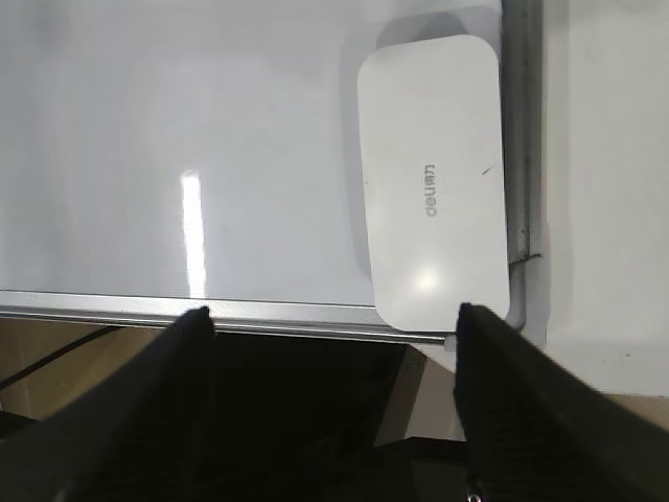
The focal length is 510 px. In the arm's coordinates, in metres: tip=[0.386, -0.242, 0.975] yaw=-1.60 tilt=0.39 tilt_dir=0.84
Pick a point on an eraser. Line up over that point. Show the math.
Eraser: at (434, 178)
Where the gripper would land: (407, 240)
Gap right in the image ≈ 0.011 m
Gap up in the image ≈ 0.029 m
Image right, in the arm's axes = (cos(yaw), sin(yaw)) = (cos(-1.60), sin(-1.60)) = (-0.029, -1.000)
Image up, in the arm's axes = (-sin(yaw), cos(yaw)) = (1.000, -0.029)
Move = gap right · image right + gap up · image up = 0.011 · (-0.029, -1.000) + 0.029 · (1.000, -0.029) = (0.029, -0.012) m
Goal = tip + move = (0.386, -0.242) + (0.029, -0.012) = (0.415, -0.254) m
Length of the move = √(0.029² + (-0.012)²) = 0.031 m
Lined up before moving (within 0.02 m)? 0.031 ≥ 0.02, so no
